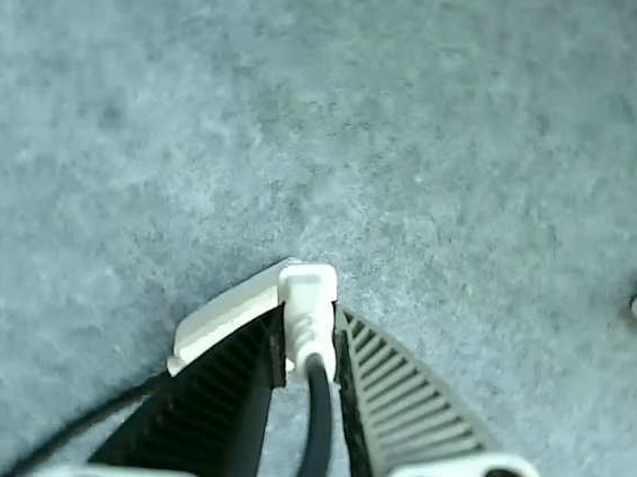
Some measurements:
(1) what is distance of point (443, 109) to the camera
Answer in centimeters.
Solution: 17.8 centimeters
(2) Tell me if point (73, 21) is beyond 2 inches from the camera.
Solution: yes
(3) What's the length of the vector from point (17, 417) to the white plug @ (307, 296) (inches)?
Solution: 4.8 inches
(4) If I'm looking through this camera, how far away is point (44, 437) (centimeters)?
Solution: 18.2 centimeters
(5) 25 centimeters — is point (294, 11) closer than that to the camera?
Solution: yes
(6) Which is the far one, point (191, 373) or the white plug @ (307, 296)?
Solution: the white plug @ (307, 296)
